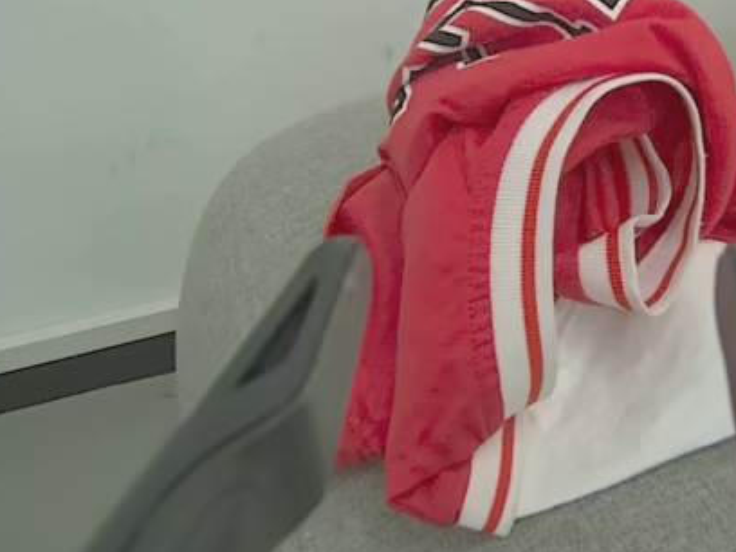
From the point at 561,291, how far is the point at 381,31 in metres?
0.478

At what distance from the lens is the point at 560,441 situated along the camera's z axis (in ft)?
0.738

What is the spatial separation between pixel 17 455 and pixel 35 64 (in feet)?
1.015

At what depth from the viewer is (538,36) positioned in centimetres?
24.3

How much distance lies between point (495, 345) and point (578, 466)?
42 mm

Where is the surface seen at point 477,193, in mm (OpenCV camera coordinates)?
(26, -20, 216)

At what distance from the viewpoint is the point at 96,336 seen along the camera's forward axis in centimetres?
75.6

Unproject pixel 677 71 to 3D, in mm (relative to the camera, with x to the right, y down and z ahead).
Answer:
(78, -52, 212)

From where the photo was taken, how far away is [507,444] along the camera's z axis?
8.89 inches

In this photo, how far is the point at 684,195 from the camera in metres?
0.222

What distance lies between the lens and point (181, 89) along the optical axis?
2.168 feet

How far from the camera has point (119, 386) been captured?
799 millimetres

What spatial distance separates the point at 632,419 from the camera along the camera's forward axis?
0.224 metres

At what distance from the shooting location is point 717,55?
0.709 feet

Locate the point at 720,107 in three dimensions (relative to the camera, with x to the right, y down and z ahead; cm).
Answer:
(9.1, -4.4, 21.6)

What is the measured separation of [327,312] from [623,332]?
0.149 meters
